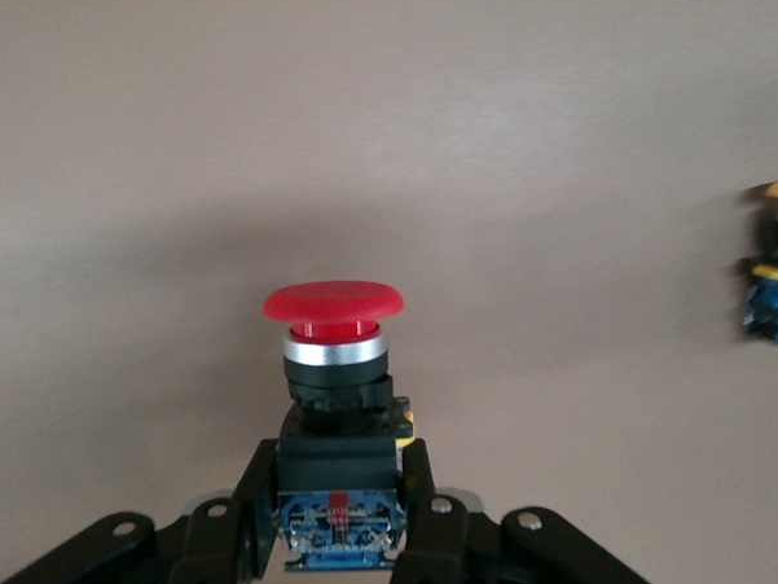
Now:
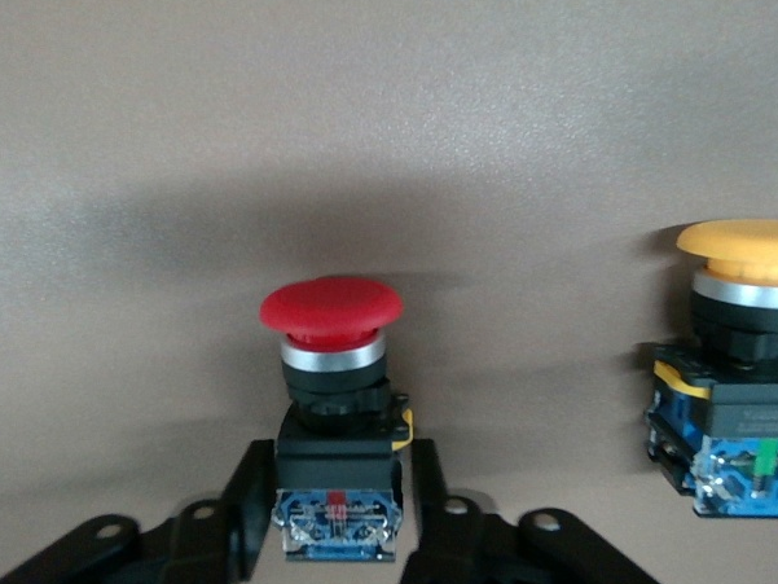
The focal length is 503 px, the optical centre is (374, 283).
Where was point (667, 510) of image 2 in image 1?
[756, 367]
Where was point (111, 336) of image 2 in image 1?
[408, 269]
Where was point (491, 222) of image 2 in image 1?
[652, 186]
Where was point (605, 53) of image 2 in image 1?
[721, 84]
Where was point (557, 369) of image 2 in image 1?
[690, 277]
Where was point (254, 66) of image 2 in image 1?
[513, 95]
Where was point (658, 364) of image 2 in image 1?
[756, 267]
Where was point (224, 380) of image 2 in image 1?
[481, 295]
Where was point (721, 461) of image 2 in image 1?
out of view
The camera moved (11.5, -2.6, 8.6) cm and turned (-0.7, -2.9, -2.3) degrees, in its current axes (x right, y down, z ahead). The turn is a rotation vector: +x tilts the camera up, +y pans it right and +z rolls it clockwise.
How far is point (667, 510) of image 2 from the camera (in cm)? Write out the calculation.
In image 1: (756, 367)
Lens distortion: small
With the camera's turn undone = (756, 367) rotated by (0.7, 2.9, 2.3) degrees = (793, 380)
Shift in y = 380 − 510 = -130 px
Pixels from centre = 380 − 283 = 97 px
Depth = (focal length × move down − pixels from centre × move ahead) / shift = (503 × (-2.6) − 97 × 8.6) / (-130) = (-1307.8 − 834.2) / (-130) = -2142 / (-130) = 16.5 cm
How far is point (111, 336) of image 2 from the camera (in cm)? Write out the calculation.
In image 1: (408, 269)
Lens distortion: small
With the camera's turn undone = (408, 269) rotated by (0.7, 2.9, 2.3) degrees = (434, 265)
Shift in x = 434 − 111 = 323 px
Pixels from centre = 434 − 374 = 60 px
Depth = (focal length × move right − pixels from centre × move ahead) / shift = (503 × 11.5 − 60 × 8.6) / 323 = (5784.5 − 516) / 323 = 5268.5 / 323 = 16.3 cm
